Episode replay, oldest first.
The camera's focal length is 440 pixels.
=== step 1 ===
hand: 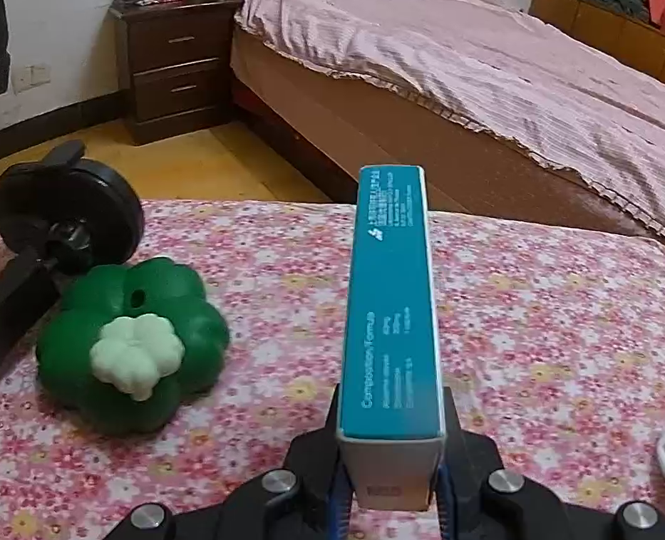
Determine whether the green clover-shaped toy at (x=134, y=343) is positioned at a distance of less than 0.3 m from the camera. Yep.
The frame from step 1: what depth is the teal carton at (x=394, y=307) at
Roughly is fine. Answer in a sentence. Its depth is about 0.09 m.
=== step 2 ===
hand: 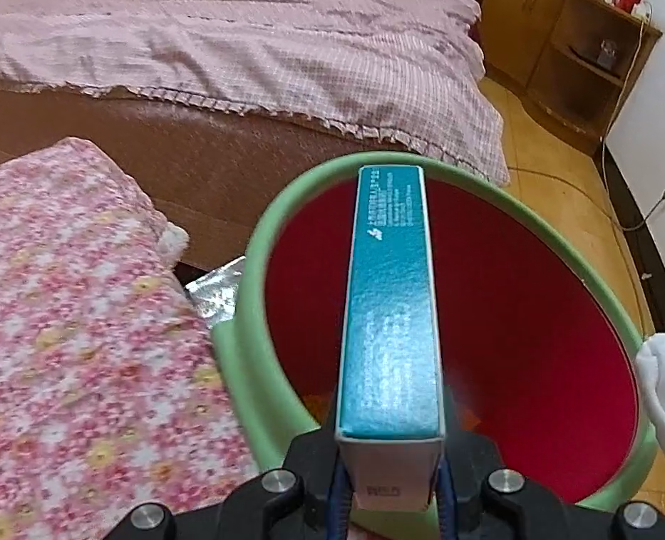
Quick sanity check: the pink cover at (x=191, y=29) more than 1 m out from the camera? Nope.
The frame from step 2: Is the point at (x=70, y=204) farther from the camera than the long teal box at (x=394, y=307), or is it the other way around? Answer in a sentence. The more distant is the point at (x=70, y=204).
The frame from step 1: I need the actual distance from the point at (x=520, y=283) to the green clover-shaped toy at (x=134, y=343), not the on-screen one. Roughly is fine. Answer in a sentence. My estimate is 0.22 m.
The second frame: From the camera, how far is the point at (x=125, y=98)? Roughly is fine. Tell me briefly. Depth: 0.63 m.
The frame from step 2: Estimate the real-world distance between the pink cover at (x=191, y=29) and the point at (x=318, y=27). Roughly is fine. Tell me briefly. Close to 0.26 m.
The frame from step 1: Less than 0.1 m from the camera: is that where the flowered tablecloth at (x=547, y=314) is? Nope.
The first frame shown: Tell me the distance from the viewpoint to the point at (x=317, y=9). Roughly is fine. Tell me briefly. Approximately 1.28 m.
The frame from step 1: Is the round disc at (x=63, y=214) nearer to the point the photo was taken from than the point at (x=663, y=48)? Yep.
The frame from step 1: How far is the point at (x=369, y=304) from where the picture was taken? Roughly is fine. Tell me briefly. Roughly 0.09 m from the viewpoint.
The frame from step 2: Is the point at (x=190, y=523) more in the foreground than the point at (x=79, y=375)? Yep.
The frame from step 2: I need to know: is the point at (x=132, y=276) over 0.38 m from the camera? Nope.
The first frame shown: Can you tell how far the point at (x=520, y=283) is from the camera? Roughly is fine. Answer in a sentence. It's roughly 0.26 m from the lens.
